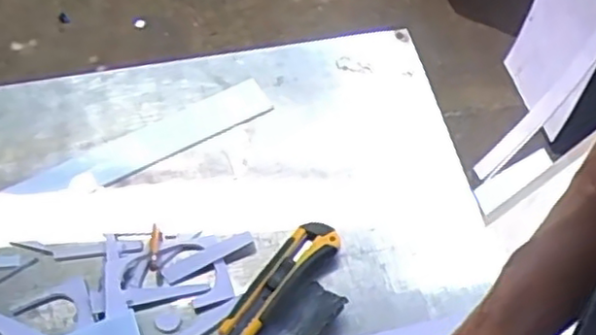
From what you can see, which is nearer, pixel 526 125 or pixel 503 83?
pixel 526 125

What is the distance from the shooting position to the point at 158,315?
0.592 metres

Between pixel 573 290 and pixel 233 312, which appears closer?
pixel 573 290

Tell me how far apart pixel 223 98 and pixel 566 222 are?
43.0 cm

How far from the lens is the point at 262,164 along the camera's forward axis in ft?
2.287

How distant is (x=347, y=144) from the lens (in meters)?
0.726

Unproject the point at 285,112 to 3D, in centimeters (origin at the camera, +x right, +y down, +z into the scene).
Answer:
(-1.4, -6.1, 74.0)

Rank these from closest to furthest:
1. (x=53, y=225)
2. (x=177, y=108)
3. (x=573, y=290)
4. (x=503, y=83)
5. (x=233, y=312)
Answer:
1. (x=573, y=290)
2. (x=233, y=312)
3. (x=53, y=225)
4. (x=177, y=108)
5. (x=503, y=83)

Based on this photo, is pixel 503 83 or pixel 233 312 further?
pixel 503 83

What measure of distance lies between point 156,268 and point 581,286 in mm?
368

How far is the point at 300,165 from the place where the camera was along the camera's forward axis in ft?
2.307

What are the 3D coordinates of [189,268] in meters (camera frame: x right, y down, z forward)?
(-0.100, 0.093, 0.618)

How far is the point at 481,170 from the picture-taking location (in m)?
1.608

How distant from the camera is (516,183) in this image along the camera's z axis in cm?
156.9

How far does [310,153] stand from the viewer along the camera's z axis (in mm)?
710

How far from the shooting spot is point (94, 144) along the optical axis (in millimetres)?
723

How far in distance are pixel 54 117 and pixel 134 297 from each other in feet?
0.868

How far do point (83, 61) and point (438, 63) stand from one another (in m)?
1.067

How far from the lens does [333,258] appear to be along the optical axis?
1.999 feet

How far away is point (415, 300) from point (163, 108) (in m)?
0.353

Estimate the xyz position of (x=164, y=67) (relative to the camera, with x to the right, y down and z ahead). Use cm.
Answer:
(-15.7, -11.8, 79.4)

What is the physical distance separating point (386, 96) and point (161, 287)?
1.073 ft

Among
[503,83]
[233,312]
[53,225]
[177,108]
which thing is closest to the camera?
[233,312]
